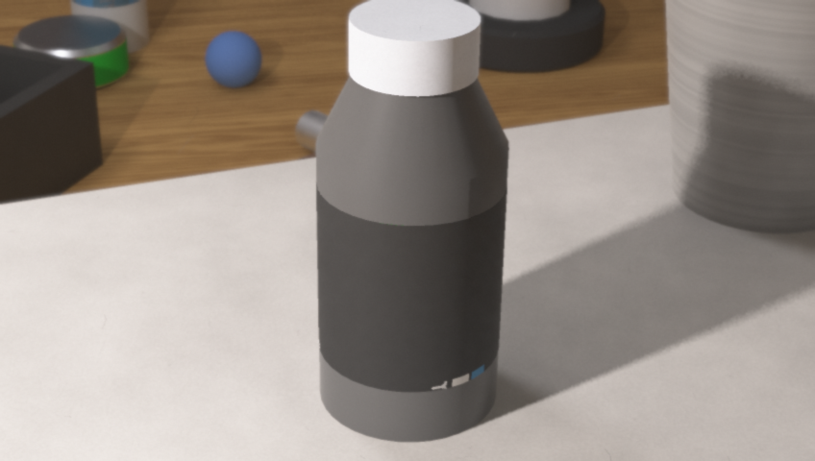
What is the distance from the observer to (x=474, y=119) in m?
0.334

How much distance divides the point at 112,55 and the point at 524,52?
1.034ft

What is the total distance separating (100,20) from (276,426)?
0.834 meters

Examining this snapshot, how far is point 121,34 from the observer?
1124mm

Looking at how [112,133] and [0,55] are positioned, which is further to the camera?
[112,133]

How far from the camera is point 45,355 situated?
394 millimetres

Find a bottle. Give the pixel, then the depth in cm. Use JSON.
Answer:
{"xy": [410, 227], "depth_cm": 33.3}

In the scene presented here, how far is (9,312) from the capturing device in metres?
0.413

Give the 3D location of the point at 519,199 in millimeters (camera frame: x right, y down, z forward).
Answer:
(36, -10, 479)

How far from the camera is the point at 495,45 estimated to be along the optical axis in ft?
3.754

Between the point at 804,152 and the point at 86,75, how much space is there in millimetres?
619

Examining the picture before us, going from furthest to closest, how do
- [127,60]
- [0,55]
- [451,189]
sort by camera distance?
[127,60]
[0,55]
[451,189]

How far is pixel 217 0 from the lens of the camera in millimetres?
1293

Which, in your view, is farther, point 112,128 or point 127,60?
point 127,60

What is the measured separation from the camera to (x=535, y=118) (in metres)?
1.080

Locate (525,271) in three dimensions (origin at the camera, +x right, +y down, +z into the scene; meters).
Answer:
(0.035, 0.012, 0.437)

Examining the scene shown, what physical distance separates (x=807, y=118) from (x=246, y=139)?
648 mm

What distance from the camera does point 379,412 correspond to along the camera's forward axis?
14.15 inches
